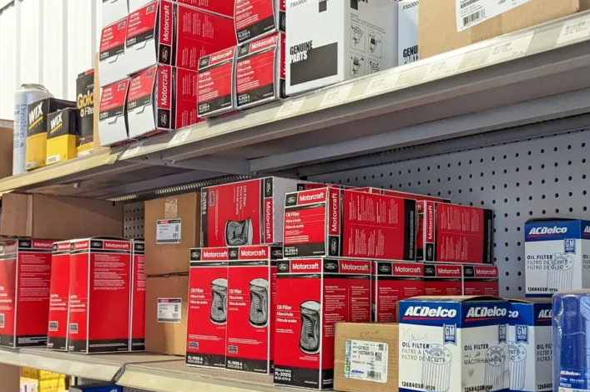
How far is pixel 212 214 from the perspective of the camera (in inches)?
73.4

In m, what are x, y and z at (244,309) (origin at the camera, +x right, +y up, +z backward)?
(-0.11, -0.25, -1.70)

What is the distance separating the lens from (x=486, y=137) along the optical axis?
169 cm

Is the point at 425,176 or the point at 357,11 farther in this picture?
the point at 425,176

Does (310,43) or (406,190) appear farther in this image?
(406,190)

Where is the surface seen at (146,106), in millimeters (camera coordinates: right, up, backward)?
(-375, 226, -1911)

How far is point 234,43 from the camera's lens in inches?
81.1

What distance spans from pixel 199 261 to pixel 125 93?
0.51 metres

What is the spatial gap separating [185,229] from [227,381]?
634 mm

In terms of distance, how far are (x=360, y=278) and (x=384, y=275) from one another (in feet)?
0.17

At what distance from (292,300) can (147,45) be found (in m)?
0.86

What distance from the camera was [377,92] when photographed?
128 cm

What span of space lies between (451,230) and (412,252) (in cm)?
11

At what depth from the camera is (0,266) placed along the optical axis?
8.63 feet

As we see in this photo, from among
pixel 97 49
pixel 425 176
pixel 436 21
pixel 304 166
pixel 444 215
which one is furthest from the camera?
pixel 97 49

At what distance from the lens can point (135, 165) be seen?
2152 millimetres

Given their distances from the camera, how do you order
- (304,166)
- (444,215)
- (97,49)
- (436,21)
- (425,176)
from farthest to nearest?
(97,49) → (304,166) → (425,176) → (444,215) → (436,21)

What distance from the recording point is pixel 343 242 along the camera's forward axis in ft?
4.57

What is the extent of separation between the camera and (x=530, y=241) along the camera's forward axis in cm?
144

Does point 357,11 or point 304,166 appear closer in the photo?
point 357,11

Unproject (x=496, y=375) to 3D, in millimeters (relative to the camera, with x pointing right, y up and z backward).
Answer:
(325, -290, -1245)

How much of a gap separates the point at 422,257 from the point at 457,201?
0.92 ft

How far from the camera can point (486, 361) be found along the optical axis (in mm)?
1223
